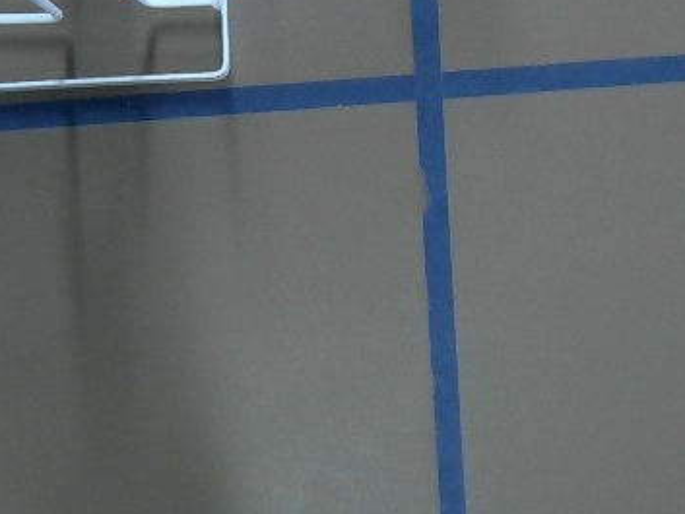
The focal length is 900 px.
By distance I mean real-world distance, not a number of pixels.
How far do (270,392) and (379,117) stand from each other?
0.360ft

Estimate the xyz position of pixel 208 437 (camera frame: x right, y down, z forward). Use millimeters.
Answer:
(-50, 67, 337)

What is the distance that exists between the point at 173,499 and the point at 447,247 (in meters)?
0.139

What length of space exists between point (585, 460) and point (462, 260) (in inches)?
3.46

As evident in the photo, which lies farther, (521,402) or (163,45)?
(521,402)

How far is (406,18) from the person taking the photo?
0.323 m

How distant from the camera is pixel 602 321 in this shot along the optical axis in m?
0.340

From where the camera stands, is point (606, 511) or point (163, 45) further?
point (606, 511)

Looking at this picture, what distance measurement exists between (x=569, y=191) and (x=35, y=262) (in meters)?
0.198

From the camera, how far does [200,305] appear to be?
33.1 centimetres

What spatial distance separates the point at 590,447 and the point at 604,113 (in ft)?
0.405

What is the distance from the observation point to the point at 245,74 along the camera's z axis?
32.1cm

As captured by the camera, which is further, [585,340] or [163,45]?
[585,340]

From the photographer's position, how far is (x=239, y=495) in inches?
13.40

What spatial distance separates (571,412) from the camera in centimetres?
34.4

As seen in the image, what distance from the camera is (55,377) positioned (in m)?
0.331

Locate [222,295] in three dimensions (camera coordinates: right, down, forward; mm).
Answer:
(-45, 14, 331)

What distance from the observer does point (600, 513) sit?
0.349 metres

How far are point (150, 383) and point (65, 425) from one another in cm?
3.6

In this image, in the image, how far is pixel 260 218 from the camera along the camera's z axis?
1.077 feet

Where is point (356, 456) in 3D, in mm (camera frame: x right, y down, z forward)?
(5, 74, 341)
